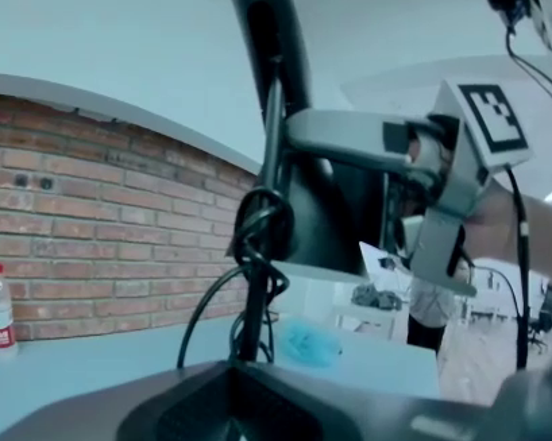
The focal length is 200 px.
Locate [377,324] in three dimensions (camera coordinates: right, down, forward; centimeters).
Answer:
(68.3, 63.2, 118.2)

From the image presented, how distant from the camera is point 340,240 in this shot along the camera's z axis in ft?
0.46

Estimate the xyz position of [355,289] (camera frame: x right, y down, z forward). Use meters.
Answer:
(0.601, 0.482, 1.439)

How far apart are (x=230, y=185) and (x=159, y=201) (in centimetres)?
33.7

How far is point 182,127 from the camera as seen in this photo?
57.7cm

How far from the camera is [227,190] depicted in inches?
34.38

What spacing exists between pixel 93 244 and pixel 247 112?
74.3 cm

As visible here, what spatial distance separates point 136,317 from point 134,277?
139 mm

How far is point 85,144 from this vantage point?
0.43m

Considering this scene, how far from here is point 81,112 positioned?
41.0 cm

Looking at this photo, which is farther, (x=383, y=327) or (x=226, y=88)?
(x=383, y=327)

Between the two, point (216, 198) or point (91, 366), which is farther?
point (216, 198)

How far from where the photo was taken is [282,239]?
125 mm

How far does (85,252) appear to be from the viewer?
1.336 ft

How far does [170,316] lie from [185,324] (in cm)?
7.6

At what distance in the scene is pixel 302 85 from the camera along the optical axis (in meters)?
0.16

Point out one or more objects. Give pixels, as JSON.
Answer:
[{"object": "lamp", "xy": [267, 45]}]

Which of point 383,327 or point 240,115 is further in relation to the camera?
point 383,327
